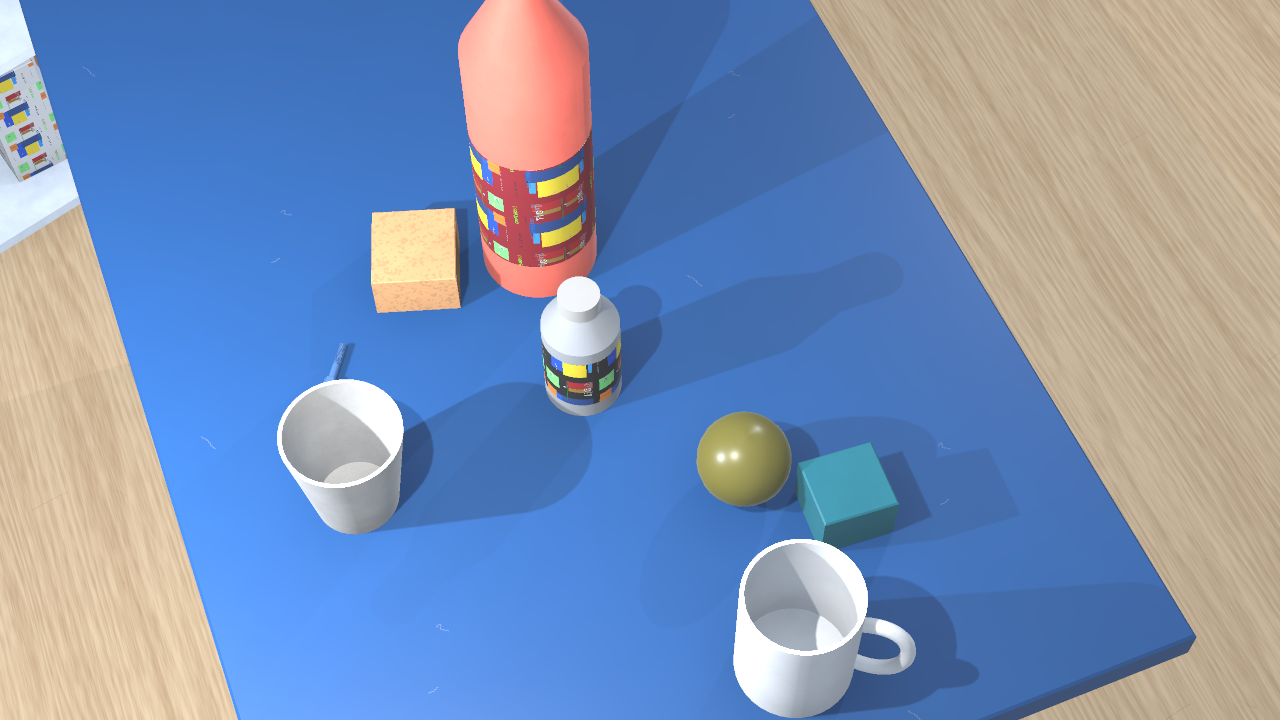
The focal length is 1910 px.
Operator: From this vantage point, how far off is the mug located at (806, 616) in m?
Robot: 1.31
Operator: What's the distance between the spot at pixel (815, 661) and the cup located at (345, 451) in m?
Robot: 0.38
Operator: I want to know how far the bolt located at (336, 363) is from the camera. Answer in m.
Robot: 1.42
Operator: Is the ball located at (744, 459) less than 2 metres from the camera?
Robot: Yes
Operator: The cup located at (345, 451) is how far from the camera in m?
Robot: 1.37
